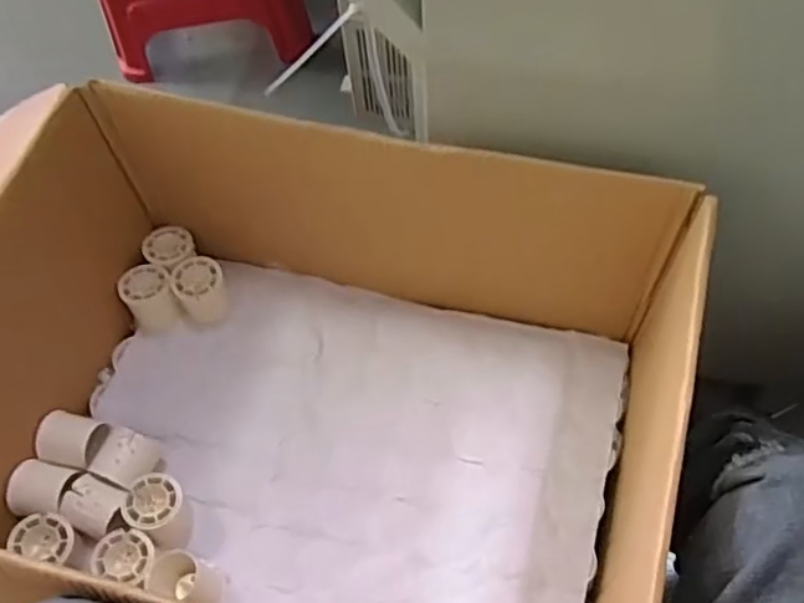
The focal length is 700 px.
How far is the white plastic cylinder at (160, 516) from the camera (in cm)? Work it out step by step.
Opposite edges: (159, 472), (159, 548)
Real span ≈ 7.3 cm
Apparent span = 548 - 472 = 76 px
Depth = focal length × real span / apparent span = 700 × 7.3 / 76 = 67.2 cm
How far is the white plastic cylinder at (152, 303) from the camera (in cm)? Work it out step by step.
Opposite edges: (132, 267), (167, 330)
Real span ≈ 8.1 cm
Apparent span = √((167 - 132)² + (330 - 267)²) = 72 px
Depth = focal length × real span / apparent span = 700 × 8.1 / 72 = 78.8 cm
